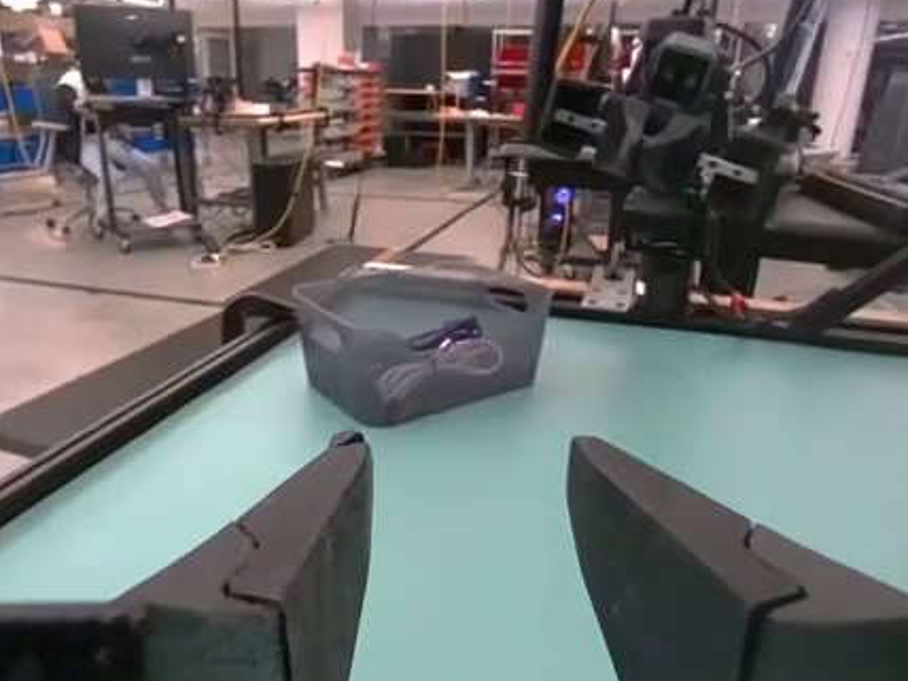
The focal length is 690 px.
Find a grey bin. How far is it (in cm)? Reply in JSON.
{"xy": [393, 382], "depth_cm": 53.7}
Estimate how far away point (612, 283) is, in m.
0.810
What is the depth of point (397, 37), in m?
4.914
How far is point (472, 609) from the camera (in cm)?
37.4
